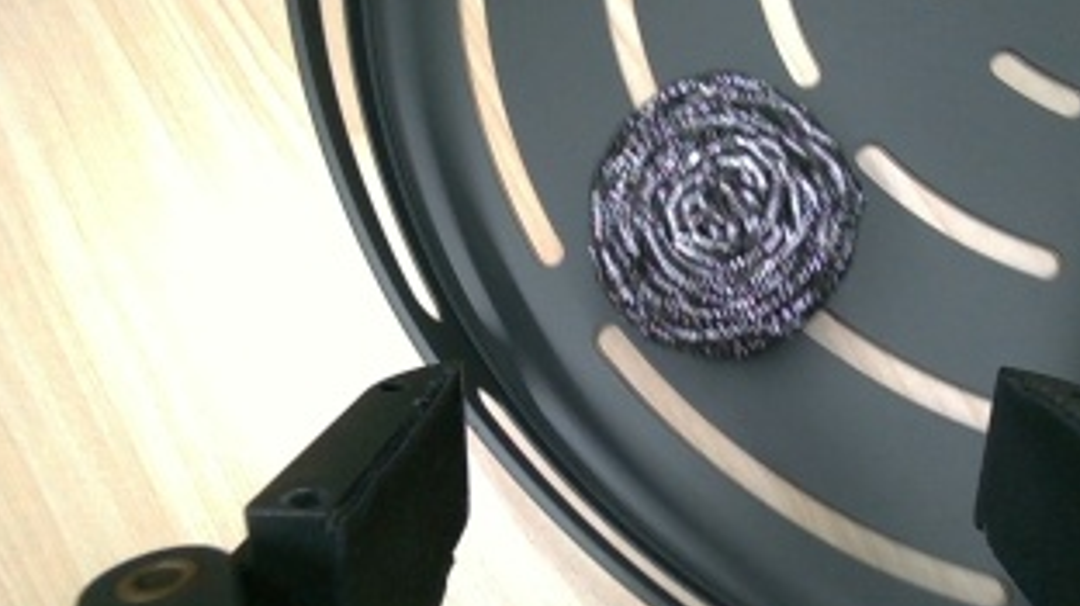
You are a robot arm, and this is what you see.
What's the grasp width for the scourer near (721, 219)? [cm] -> It measures about 5.7 centimetres.
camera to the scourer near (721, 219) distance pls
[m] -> Estimated at 0.155 metres.
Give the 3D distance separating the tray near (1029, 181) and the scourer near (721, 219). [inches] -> Estimated: 3.4 inches.
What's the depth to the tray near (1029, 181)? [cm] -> Depth: 18.7 centimetres.
